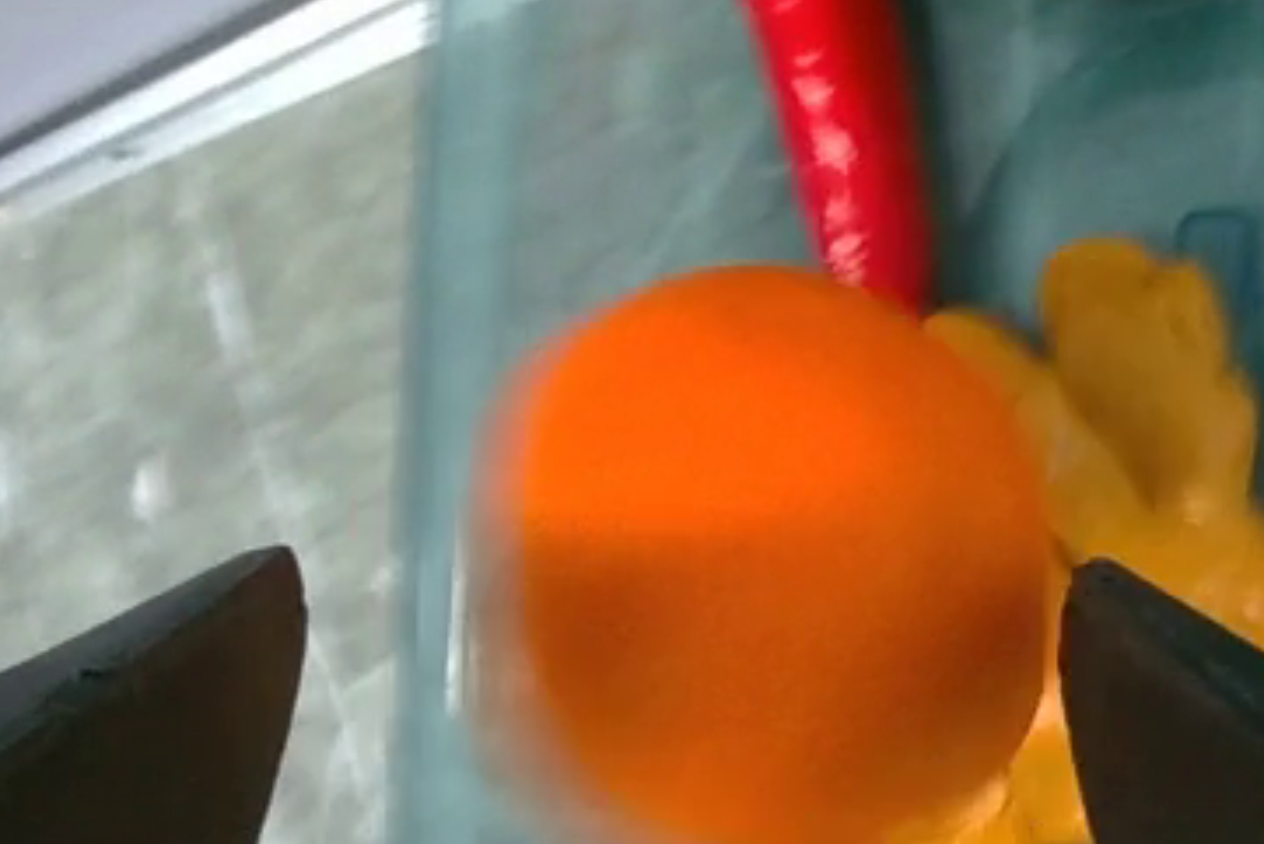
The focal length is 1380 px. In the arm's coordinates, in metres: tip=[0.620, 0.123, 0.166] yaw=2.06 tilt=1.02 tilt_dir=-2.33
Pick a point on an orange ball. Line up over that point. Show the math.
Orange ball: at (768, 534)
Where the gripper would land: (671, 590)
Error right in the image ≈ 0.014 m
Error up in the image ≈ 0.006 m
Image right, in the arm's axes = (cos(yaw), sin(yaw)) = (cos(2.06), sin(2.06)) = (-0.470, 0.883)
Image up, in the arm's axes = (-sin(yaw), cos(yaw)) = (-0.883, -0.470)
Move = error right * image right + error up * image up = 0.014 * (-0.470, 0.883) + 0.006 * (-0.883, -0.470) = (-0.012, 0.010) m
New position = tip + move = (0.620, 0.123) + (-0.012, 0.010) = (0.608, 0.133) m
Length of the move = sqrt((-0.012)^2 + 0.010^2) = 0.016 m
Lined up before the move (within 0.02 m)? 0.016 < 0.02, so yes
